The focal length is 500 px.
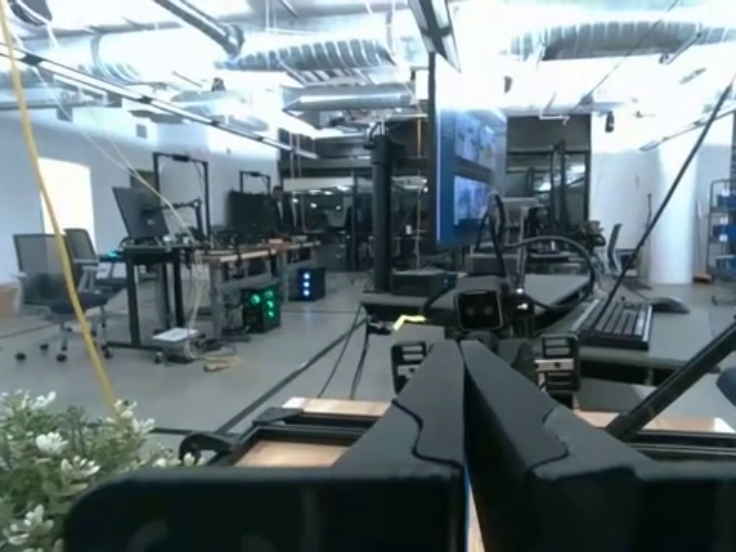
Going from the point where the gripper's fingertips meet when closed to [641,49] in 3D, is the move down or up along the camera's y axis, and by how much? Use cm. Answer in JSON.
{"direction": "up", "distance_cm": 190.8}

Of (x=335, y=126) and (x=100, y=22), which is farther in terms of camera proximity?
(x=335, y=126)

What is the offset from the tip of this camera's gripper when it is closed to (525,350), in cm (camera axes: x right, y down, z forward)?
(12.3, 4.8, 33.5)

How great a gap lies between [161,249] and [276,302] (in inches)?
54.84

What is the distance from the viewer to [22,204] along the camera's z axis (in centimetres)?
550.5

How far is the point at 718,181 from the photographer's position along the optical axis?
475.0 cm

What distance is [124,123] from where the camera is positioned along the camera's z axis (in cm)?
559.4

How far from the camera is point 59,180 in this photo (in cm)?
526.4

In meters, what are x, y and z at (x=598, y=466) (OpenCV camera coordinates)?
(0.026, 0.021, 0.053)

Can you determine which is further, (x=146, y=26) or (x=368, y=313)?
(x=146, y=26)

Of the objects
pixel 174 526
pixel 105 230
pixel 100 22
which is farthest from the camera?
pixel 105 230

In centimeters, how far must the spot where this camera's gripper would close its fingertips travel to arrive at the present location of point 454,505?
7.3

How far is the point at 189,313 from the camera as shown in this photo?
487.1cm

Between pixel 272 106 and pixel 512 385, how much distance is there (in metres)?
5.965

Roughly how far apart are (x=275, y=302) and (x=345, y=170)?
1.734 meters

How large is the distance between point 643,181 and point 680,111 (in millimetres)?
782

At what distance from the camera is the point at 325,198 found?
572.8 cm

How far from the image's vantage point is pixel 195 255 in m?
4.555

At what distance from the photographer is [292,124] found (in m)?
5.703

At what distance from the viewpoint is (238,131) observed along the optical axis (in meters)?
5.673

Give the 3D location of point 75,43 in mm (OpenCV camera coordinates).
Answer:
(-2644, -2115, 4769)

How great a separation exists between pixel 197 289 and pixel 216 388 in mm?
1466

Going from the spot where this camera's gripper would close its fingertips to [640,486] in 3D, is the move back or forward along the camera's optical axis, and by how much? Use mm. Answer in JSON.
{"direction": "back", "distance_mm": 72}

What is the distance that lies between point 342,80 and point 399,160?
4450 mm

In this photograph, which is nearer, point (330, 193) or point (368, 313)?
point (368, 313)

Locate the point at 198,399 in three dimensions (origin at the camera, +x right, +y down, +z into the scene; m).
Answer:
(-1.074, 0.789, 3.271)

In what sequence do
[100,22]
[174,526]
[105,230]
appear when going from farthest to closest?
1. [105,230]
2. [100,22]
3. [174,526]
